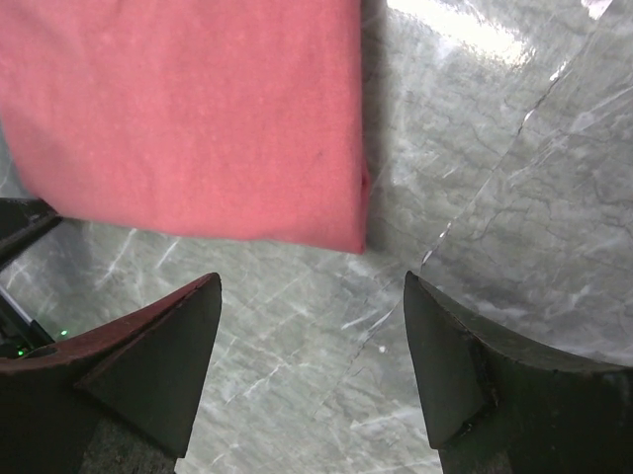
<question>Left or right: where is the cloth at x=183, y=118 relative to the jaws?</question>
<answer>Going by the photo, left.</answer>
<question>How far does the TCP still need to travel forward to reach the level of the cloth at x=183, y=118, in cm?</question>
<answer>8.6 centimeters more.</answer>
